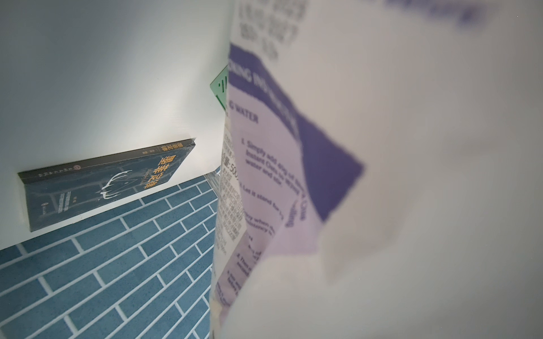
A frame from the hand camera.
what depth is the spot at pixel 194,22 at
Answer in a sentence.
The spot at pixel 194,22 is at a depth of 17.2 centimetres.
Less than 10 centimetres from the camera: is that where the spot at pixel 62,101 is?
no
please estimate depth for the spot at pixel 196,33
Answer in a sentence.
Measured from the camera, the spot at pixel 196,33 is 18.2 centimetres away.
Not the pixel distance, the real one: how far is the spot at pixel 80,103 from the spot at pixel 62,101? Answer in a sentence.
Between the spot at pixel 80,103 and the spot at pixel 62,101, the distance is 1.1 centimetres.
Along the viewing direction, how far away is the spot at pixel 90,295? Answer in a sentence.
The depth of the spot at pixel 90,295 is 38.7 centimetres.
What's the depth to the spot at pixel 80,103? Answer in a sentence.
The estimated depth of the spot at pixel 80,103 from the camera is 17.2 centimetres.
